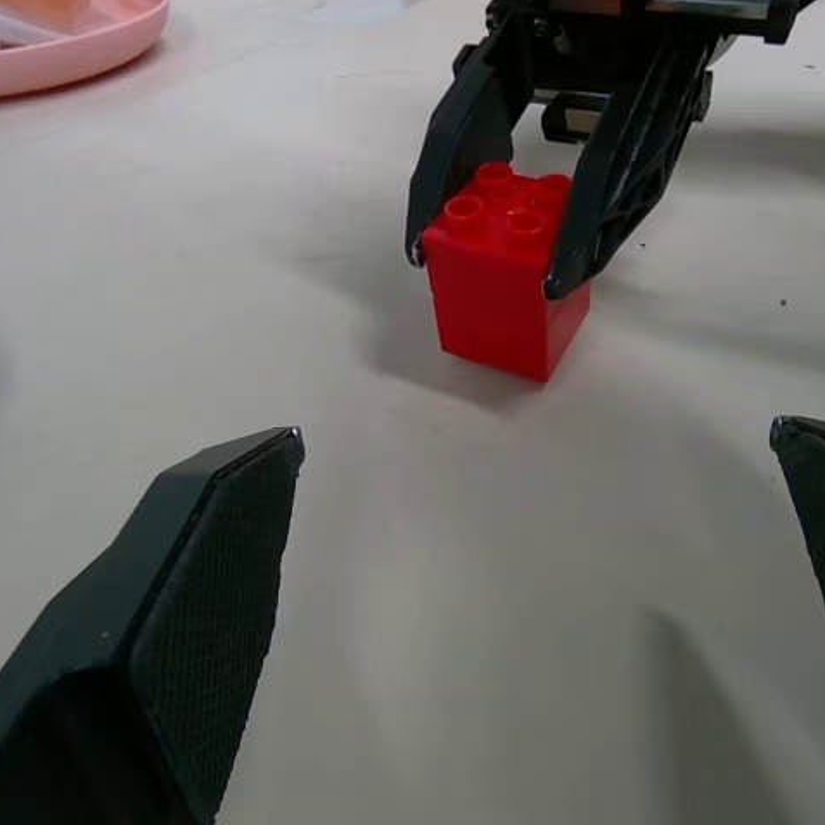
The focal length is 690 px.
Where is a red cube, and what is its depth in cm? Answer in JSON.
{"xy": [488, 244], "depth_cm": 15.0}
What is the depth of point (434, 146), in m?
0.17
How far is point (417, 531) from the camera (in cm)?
14.4
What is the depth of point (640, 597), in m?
0.13
